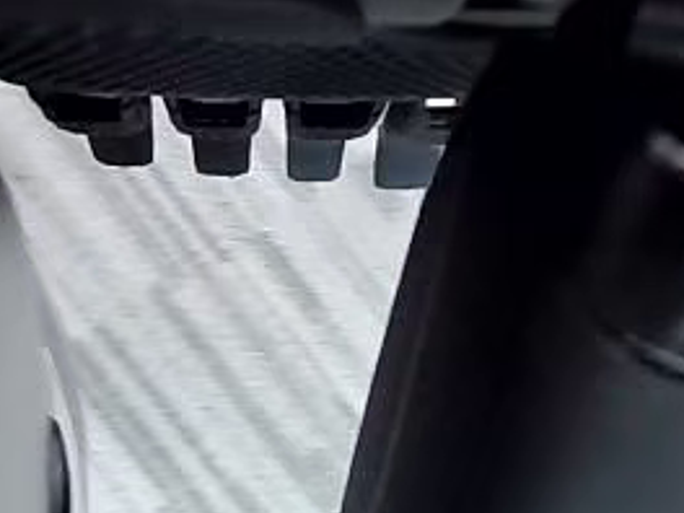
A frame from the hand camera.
**Question:** Estimate the distance from the camera to the point at 317,343. Measure in metres. Digits only.
**Answer:** 0.634

**Question:** What's the camera-distance offset of the point at 107,496 beyond the point at 151,22, in metres? Digits only.
**Answer:** 0.499

**Question:** Give me the range from the camera to the point at 273,325. Measure in metres. Digits only.
**Answer:** 0.622

**Question:** I want to know how far the point at 358,288 is from the camera. Measure in metres. Digits only.
**Answer:** 0.656

